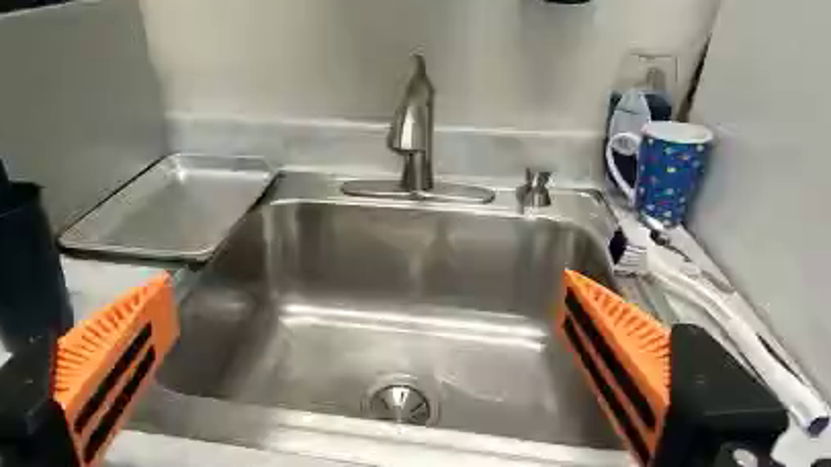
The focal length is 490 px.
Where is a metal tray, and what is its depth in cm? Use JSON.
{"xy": [175, 211], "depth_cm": 79.9}
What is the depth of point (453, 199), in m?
0.827
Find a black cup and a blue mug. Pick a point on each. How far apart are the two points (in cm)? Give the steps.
Black cup: at (13, 261), depth ≈ 47.3 cm
Blue mug: at (678, 179), depth ≈ 69.4 cm
Gap in the image plane ≈ 79.5 cm
Depth gap = 69.4 - 47.3 = 22.1 cm
Distance = √(gap in the image plane² + depth gap²) = √(79.5² + 22.1²) = 82.5 cm
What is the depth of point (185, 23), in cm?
89.3
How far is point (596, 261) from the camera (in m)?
0.688
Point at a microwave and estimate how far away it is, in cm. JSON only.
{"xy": [66, 103], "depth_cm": 67.4}
